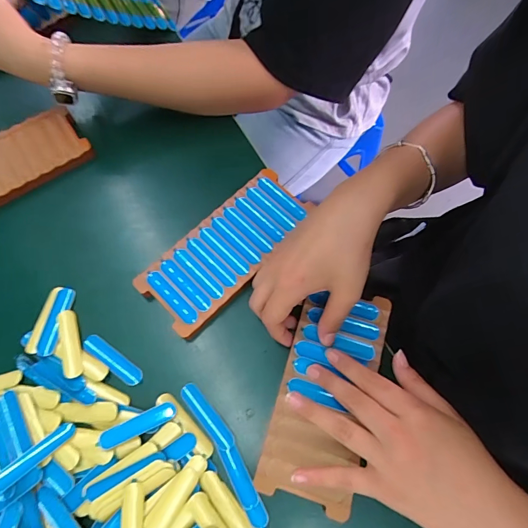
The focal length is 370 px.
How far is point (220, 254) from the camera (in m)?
0.350
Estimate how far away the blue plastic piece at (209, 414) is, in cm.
31.4
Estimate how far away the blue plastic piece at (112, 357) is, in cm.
32.9
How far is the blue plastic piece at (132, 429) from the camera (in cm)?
30.2
